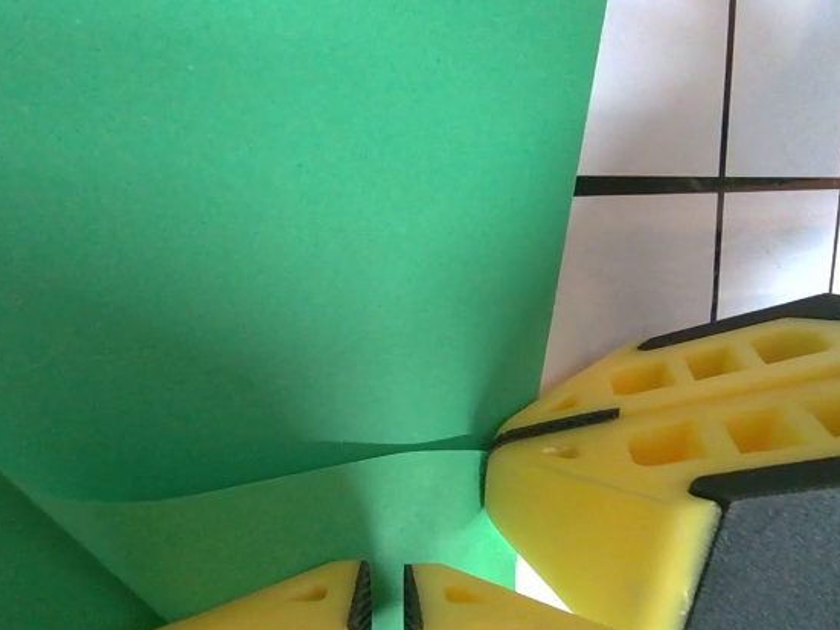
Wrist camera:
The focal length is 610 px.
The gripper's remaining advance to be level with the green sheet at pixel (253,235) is 0.008m.
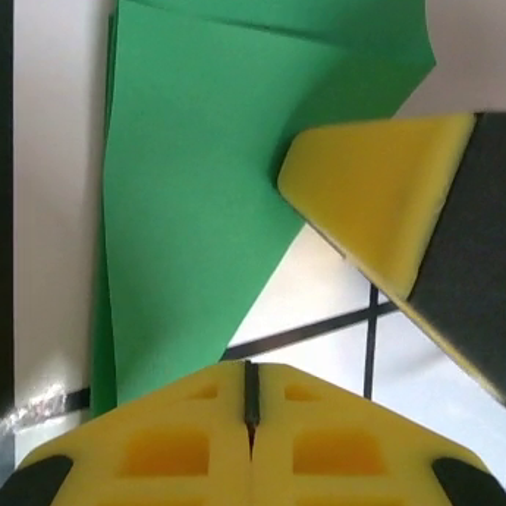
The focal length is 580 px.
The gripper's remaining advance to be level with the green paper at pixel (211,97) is 0.042m.
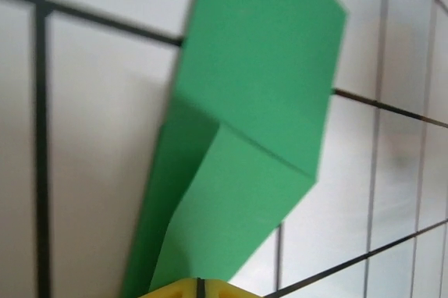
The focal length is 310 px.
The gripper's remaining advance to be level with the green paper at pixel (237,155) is 0.040m.
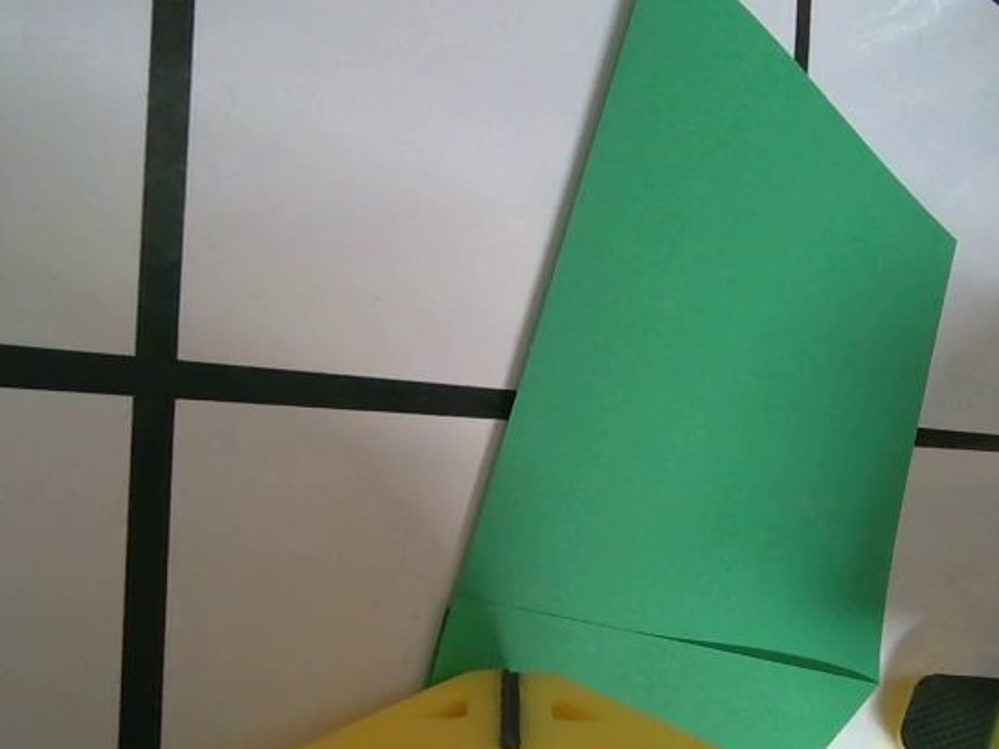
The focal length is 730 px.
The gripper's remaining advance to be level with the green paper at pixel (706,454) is 0.034m.
